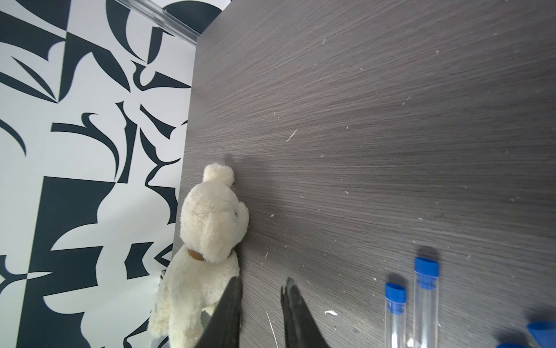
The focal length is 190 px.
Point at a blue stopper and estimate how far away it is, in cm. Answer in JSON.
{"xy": [427, 267], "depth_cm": 15.4}
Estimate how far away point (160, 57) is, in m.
0.60
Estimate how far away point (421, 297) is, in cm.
16.3
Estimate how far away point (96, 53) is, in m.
0.50
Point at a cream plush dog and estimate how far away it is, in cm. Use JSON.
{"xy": [203, 266], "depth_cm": 29.0}
